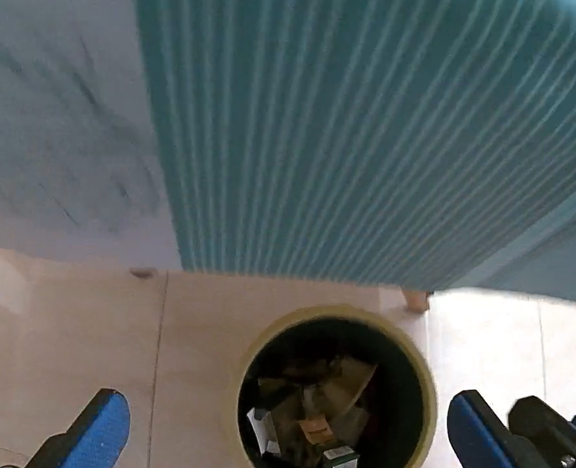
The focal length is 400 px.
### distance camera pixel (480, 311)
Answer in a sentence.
Seen from the camera, pixel (480, 311) lies at a depth of 24.0 inches.

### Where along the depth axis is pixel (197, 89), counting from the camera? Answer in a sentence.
The photo places pixel (197, 89) at a depth of 2.9 inches.

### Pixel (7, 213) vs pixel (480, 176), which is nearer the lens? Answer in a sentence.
In the comparison between pixel (7, 213) and pixel (480, 176), the closer to the camera is pixel (480, 176).

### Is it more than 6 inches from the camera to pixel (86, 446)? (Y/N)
N.

